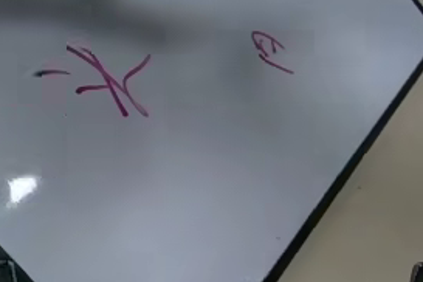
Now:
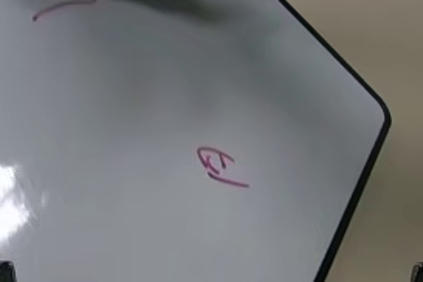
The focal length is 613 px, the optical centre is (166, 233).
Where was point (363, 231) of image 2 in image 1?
[396, 136]
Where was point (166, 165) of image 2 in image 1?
[223, 40]
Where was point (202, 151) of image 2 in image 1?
[255, 34]
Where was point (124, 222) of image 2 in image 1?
[180, 81]
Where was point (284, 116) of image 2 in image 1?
[337, 20]
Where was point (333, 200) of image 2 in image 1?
[373, 102]
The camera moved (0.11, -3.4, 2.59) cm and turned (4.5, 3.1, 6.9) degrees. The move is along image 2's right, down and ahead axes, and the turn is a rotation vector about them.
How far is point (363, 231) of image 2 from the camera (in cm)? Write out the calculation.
Same point in image 1: (396, 136)
Lens distortion: small
Without the rotation = (396, 136) rotated by (-4.5, -3.1, -6.9) degrees = (347, 162)
Shift in y = 162 − 231 = -69 px
Pixels from centre = 162 − 233 = -71 px
Depth = (focal length × move down − pixels from centre × move ahead) / shift = (613 × (-3.4) − (-71) × 2.59) / (-69) = (-2084.2 − (-183.89)) / (-69) = -1900.31 / (-69) = 27.5 cm
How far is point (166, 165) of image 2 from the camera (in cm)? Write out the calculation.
Same point in image 1: (223, 40)
Lens distortion: small
Without the rotation = (223, 40) rotated by (-4.5, -3.1, -6.9) degrees = (169, 89)
Shift in y = 89 − 165 = -76 px
Pixels from centre = 89 − 233 = -144 px
Depth = (focal length × move down − pixels from centre × move ahead) / shift = (613 × (-3.4) − (-144) × 2.59) / (-76) = (-2084.2 − (-372.96)) / (-76) = -1711.24 / (-76) = 22.5 cm
